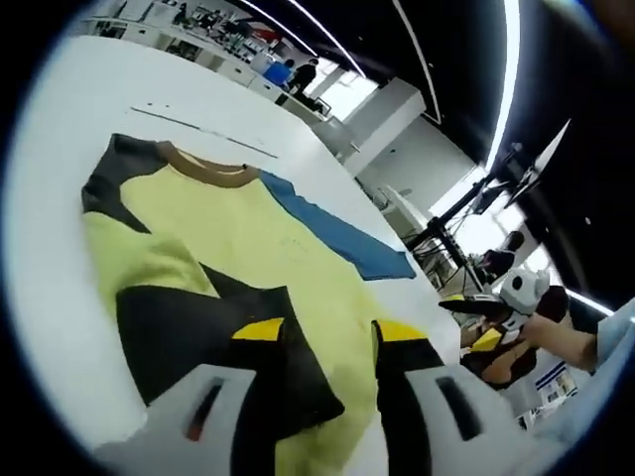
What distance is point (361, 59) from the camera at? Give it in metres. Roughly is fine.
3.81 metres
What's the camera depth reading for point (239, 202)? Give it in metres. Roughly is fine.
0.20 metres
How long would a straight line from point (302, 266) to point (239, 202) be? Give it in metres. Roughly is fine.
0.09 metres
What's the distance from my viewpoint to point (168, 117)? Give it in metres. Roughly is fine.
0.20 metres
